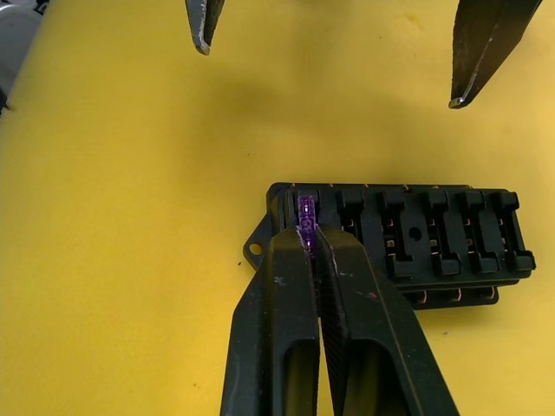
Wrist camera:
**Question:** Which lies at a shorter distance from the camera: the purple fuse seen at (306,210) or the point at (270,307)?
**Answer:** Going with the point at (270,307).

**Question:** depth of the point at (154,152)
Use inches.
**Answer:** It's roughly 5.4 in from the lens.

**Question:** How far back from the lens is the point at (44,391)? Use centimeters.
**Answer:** 10.8 cm or so.

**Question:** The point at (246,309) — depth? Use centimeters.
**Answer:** Estimated at 6.5 cm.

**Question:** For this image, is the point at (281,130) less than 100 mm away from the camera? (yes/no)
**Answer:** No

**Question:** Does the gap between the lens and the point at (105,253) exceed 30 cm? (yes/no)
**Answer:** No

